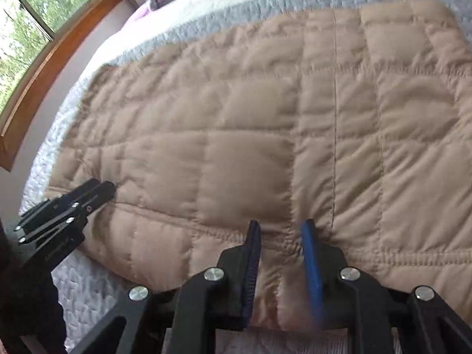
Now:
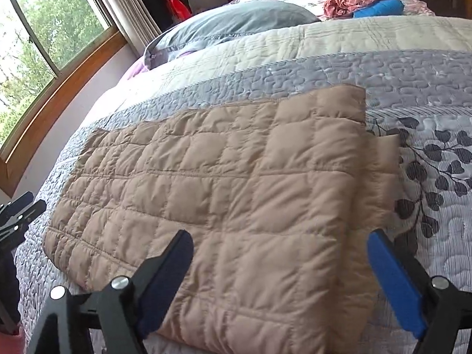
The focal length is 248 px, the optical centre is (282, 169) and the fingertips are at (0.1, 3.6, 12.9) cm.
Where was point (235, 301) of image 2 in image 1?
[388, 246]
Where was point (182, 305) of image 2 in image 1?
[284, 269]
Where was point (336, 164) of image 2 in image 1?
[467, 71]
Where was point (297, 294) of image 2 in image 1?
out of view
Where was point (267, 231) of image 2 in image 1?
[415, 138]
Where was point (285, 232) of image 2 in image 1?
[440, 141]
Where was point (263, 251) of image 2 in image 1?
[420, 165]
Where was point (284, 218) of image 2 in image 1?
[434, 123]
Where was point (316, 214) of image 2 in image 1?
out of view
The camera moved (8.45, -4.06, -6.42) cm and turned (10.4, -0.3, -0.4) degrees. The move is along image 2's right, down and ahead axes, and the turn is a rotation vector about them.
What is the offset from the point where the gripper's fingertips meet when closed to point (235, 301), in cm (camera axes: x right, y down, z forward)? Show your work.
In image 1: (388, 246)
Lens distortion: too large to triangulate
Depth ≈ 16.2 cm
Right of the camera ≈ -3.5 cm
Down from the camera ≈ 9.7 cm
From the fingertips = (right, down, depth) - fingertips = (-3.5, 9.7, 16.2) - (0.1, 3.6, 12.9) = (-3.6, 6.1, 3.3) cm
Would the fingertips close on that exact spot? no
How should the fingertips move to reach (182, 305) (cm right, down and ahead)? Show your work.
In image 1: (284, 269)
Lens distortion: too large to triangulate
Depth ≈ 17.4 cm
Right of the camera ≈ -8.4 cm
Down from the camera ≈ 11.4 cm
From the fingertips = (right, down, depth) - fingertips = (-8.4, 11.4, 17.4) - (0.1, 3.6, 12.9) = (-8.5, 7.8, 4.5) cm
Would the fingertips close on that exact spot? no
